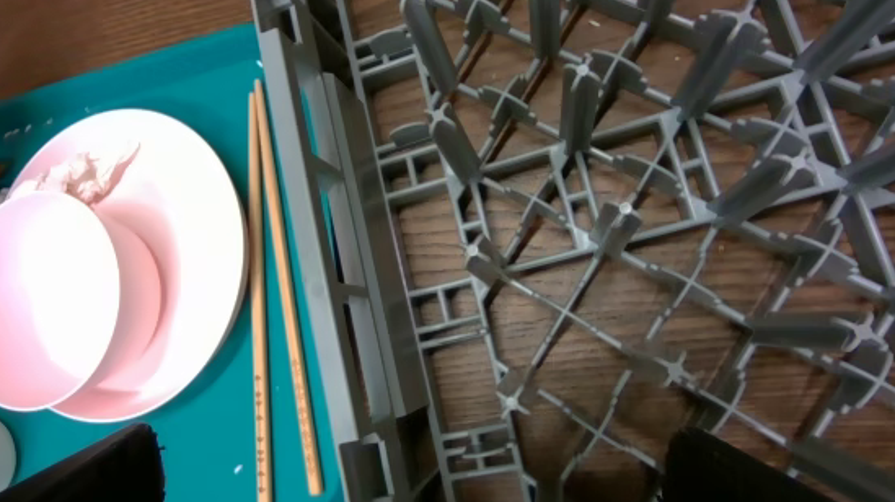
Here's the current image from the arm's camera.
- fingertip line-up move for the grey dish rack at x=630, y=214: right by 69 millimetres, then up by 14 millimetres
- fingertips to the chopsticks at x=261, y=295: 223 millimetres
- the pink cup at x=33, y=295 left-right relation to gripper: left
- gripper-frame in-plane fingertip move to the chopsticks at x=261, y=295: left by 86 millimetres, then down by 72 millimetres
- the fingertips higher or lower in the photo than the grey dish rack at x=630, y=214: lower
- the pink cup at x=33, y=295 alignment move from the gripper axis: left by 246 millimetres, then down by 91 millimetres
